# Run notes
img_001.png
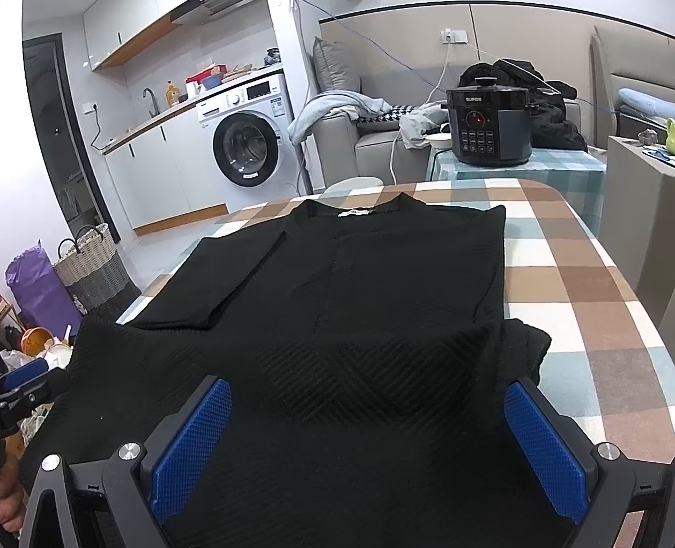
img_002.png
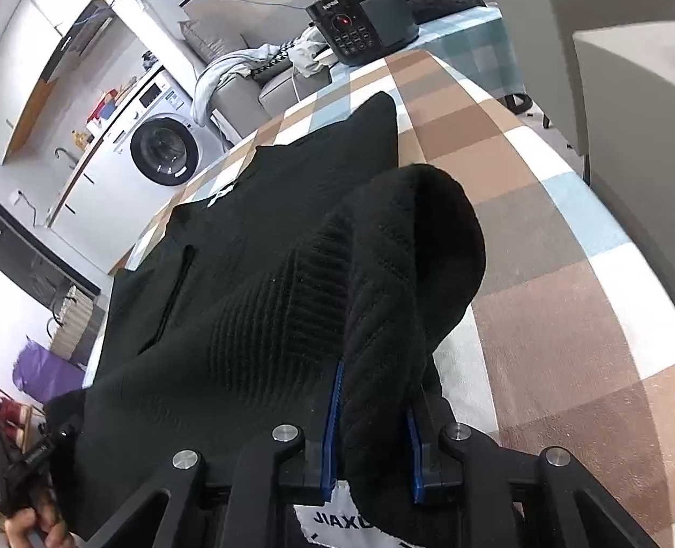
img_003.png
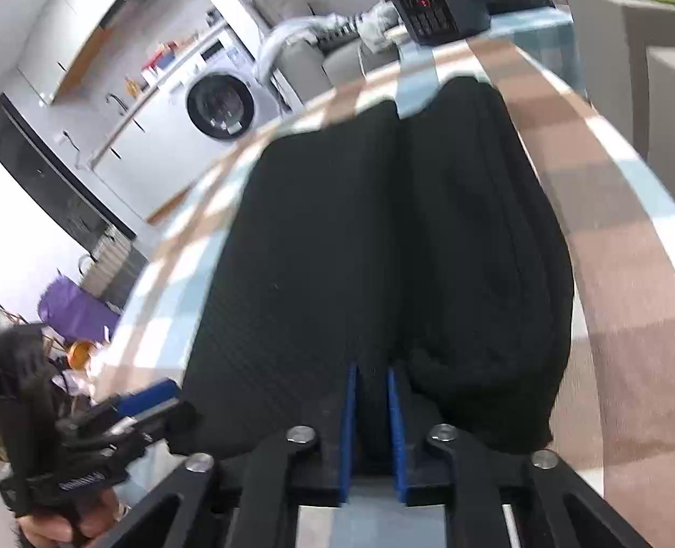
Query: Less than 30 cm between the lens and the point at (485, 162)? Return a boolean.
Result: True
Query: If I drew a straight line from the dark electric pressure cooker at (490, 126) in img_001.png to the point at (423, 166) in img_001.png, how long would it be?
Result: Approximately 79.2 cm
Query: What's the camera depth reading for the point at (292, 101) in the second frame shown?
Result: Approximately 153.6 cm
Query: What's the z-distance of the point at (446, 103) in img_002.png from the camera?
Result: Approximately 28.0 cm
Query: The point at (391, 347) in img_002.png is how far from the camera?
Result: Approximately 9.4 cm
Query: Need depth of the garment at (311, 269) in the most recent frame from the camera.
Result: Approximately 22.7 cm
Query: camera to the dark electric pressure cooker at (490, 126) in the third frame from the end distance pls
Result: Approximately 84.6 cm
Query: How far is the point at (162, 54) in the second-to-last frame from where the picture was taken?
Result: Approximately 142.8 cm
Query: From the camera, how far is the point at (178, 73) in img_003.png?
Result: Approximately 165.8 cm
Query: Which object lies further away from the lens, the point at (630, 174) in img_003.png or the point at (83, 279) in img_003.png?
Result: The point at (83, 279) in img_003.png
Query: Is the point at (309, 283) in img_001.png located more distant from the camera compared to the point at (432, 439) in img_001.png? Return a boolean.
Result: True
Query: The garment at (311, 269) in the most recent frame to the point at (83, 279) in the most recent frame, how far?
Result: Approximately 165.2 cm
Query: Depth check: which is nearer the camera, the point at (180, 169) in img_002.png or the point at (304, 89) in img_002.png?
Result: The point at (304, 89) in img_002.png
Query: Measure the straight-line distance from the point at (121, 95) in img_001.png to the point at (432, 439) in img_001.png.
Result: Approximately 346.3 cm
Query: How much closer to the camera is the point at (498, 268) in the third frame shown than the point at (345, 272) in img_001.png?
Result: 23.1 cm
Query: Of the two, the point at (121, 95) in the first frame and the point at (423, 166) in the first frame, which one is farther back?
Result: The point at (121, 95) in the first frame
